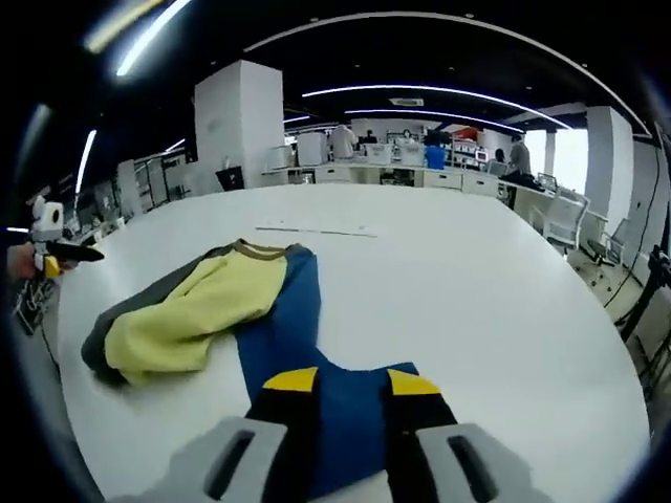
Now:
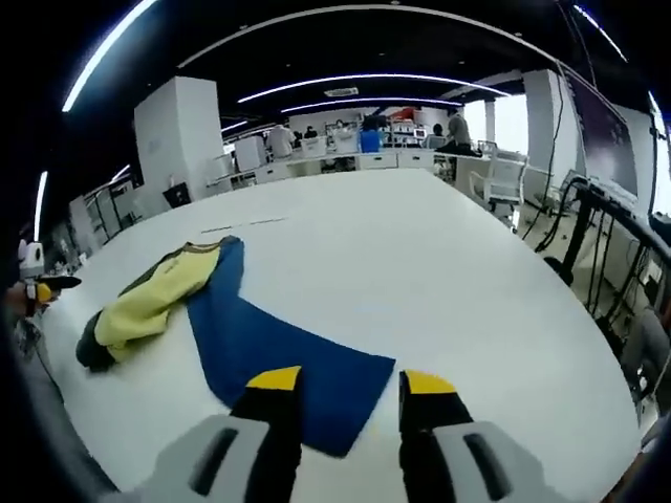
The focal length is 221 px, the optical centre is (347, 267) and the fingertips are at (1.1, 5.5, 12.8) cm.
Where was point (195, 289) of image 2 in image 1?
[252, 318]
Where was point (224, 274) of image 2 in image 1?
[293, 301]
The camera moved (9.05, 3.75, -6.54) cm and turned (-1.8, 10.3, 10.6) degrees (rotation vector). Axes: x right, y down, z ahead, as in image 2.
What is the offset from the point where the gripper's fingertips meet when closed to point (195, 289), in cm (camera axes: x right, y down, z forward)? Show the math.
In image 1: (252, 318)
Lens distortion: large, but it has little effect on this depth
With the camera's turn undone = (252, 318) rotated by (1.8, -10.3, -10.6) degrees = (214, 337)
Parallax in y = 337 − 289 = 48 px
Pixels from centre = 337 − 267 = 70 px
Depth = (focal length × move down − pixels from centre × move ahead) / parallax = (221 × 3.75 − 70 × (-6.54)) / 48 = (828.75 − (-457.8)) / 48 = 1286.55 / 48 = 26.8 cm
Right of the camera ≈ -22.3 cm
Down from the camera ≈ 3.3 cm
From the fingertips = (right, down, depth) − fingertips = (-22.3, 3.3, 26.8) − (1.1, 5.5, 12.8) = (-23.4, -2.2, 14.0) cm
Between the fingers? no
